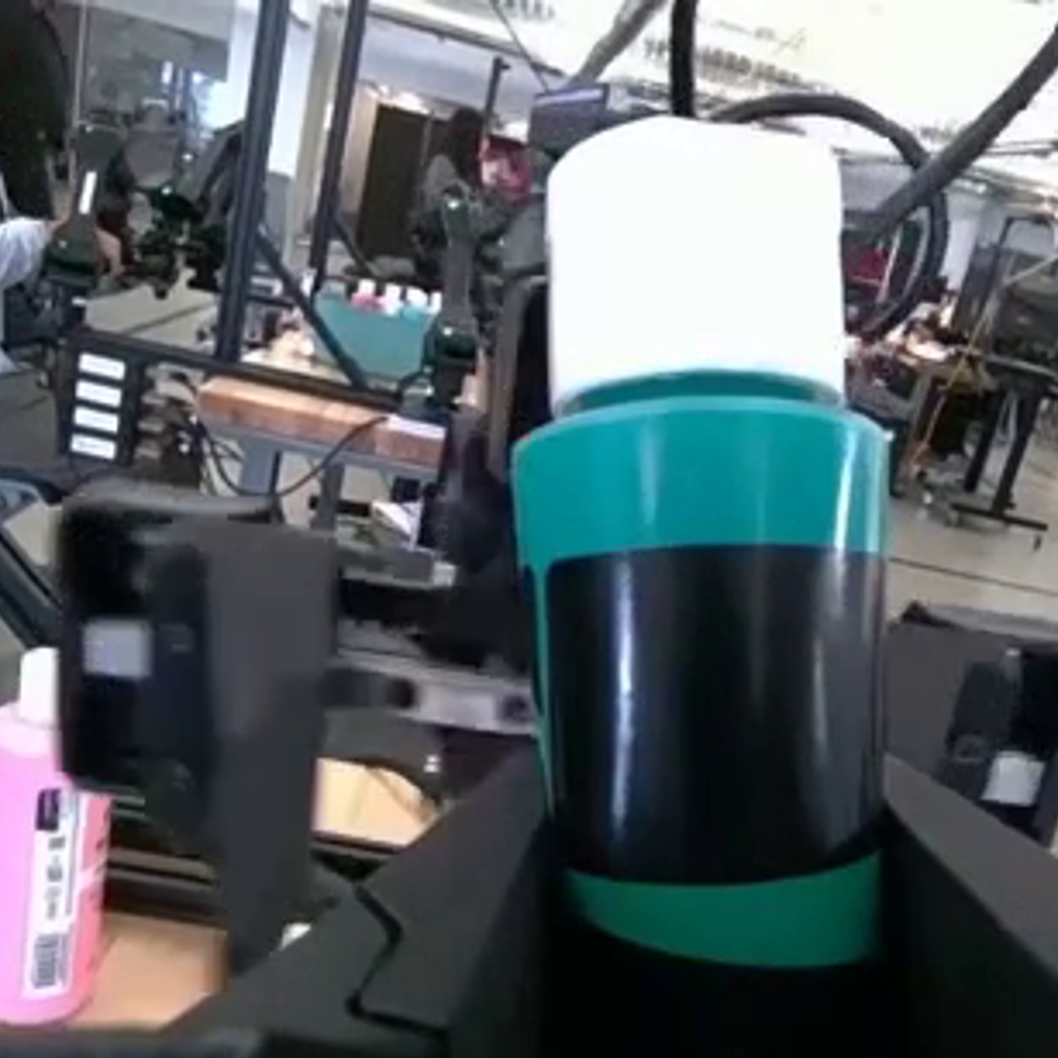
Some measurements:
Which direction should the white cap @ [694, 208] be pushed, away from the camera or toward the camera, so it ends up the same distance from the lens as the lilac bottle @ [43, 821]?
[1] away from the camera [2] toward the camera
1

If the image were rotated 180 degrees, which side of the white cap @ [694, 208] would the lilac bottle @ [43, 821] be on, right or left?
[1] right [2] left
1

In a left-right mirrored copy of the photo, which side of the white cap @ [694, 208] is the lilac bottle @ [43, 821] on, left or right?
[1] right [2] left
1

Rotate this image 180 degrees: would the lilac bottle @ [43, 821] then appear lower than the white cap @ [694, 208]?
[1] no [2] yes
1

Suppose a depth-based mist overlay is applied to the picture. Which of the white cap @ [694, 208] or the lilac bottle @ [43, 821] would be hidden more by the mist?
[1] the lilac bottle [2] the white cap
1

